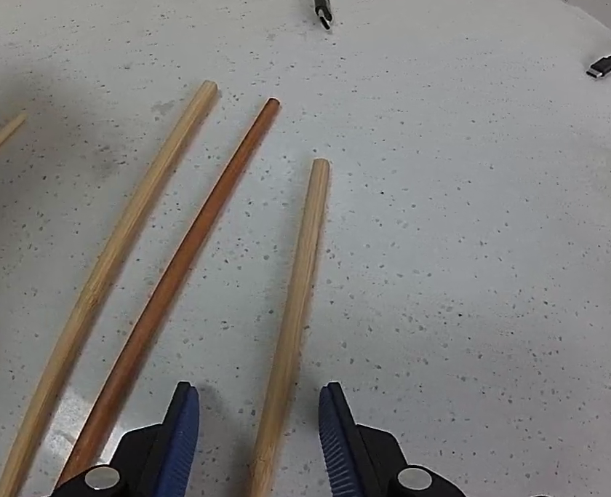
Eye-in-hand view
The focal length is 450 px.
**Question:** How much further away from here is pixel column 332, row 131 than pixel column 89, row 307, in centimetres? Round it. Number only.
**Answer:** 4

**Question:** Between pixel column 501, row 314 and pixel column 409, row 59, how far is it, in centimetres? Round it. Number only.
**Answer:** 12

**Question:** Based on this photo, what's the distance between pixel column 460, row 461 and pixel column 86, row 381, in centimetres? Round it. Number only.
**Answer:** 12

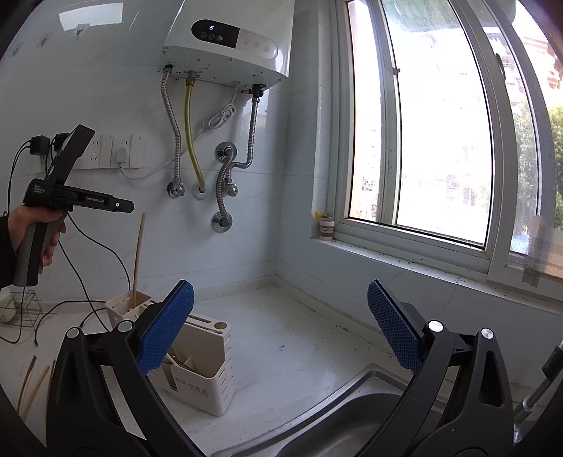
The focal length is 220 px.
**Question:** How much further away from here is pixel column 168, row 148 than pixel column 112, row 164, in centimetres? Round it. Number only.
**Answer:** 9

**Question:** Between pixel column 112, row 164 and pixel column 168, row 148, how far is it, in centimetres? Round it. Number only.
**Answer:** 16

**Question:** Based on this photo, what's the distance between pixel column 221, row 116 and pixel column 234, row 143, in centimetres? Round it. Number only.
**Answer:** 10

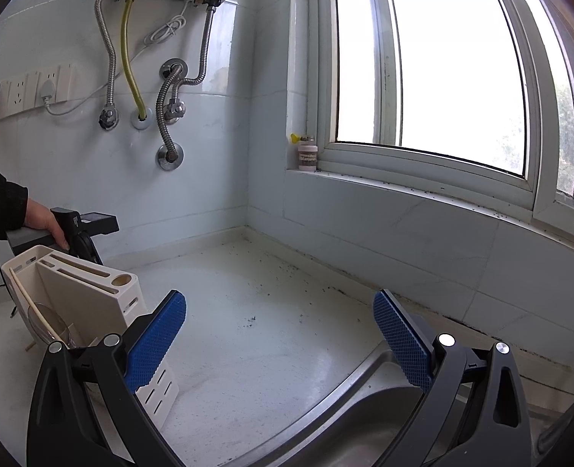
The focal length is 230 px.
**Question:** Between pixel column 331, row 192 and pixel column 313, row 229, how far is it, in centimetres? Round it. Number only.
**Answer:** 9

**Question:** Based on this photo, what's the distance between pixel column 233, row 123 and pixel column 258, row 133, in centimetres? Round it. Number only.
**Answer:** 7

